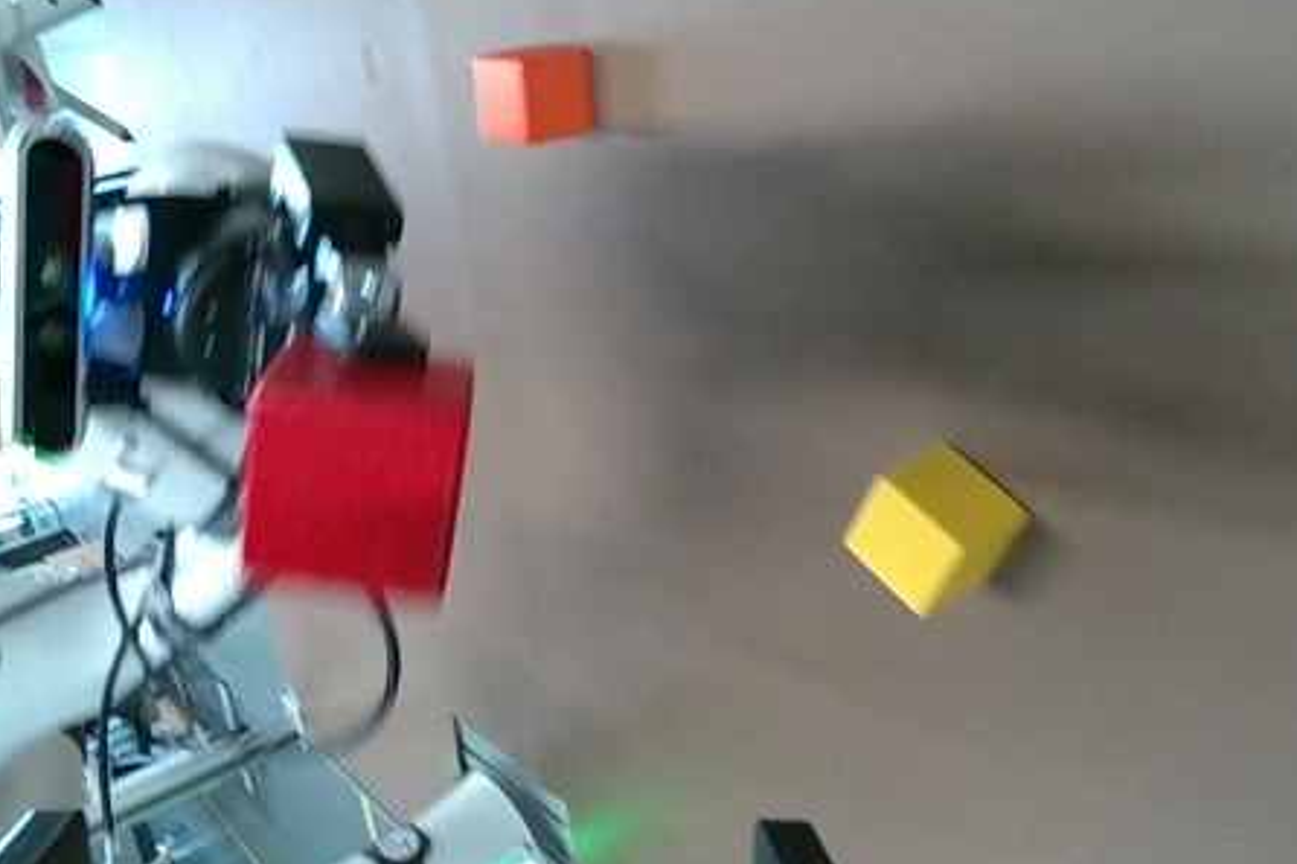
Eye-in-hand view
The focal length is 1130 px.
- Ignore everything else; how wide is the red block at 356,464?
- It's about 6.6 cm across.
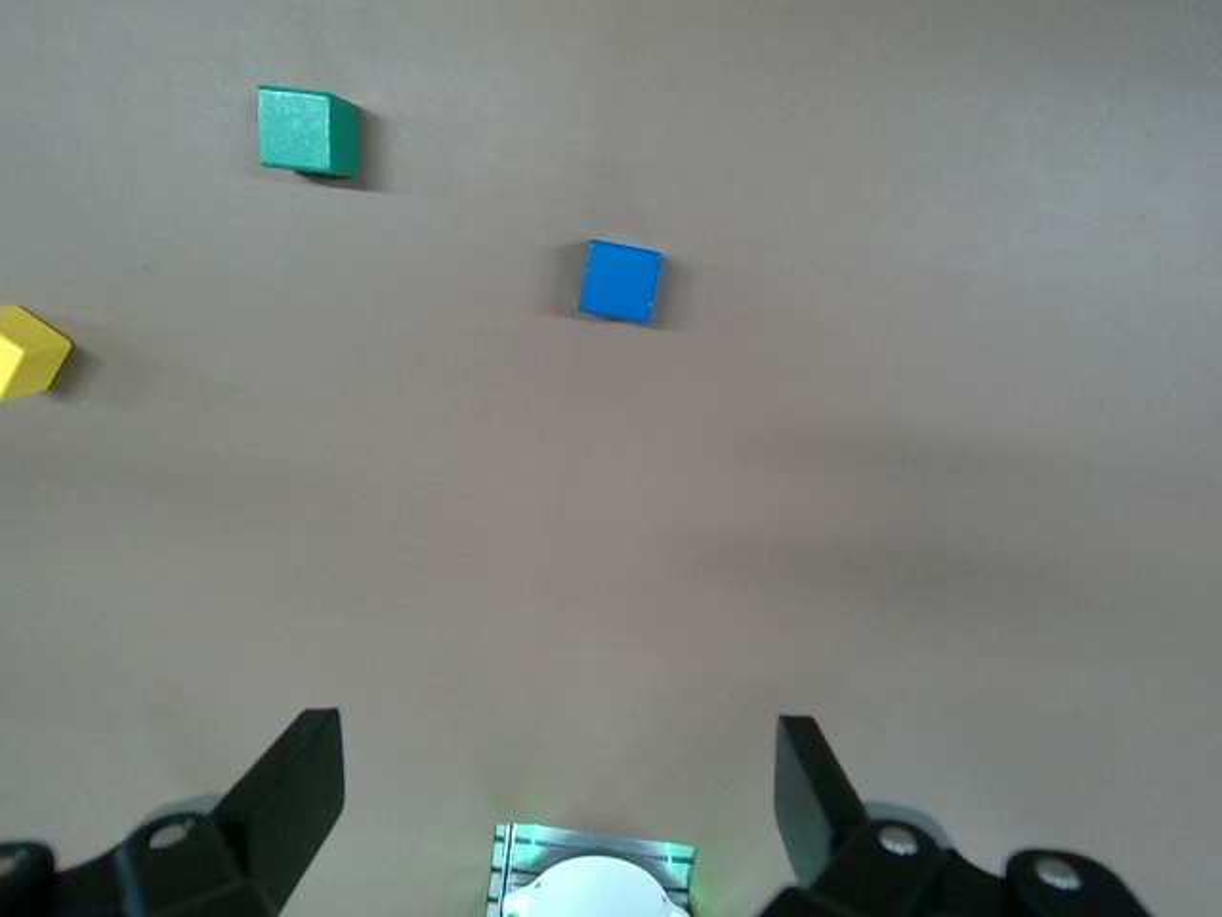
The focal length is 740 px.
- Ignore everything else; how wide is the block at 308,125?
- It's about 6.4 cm across.
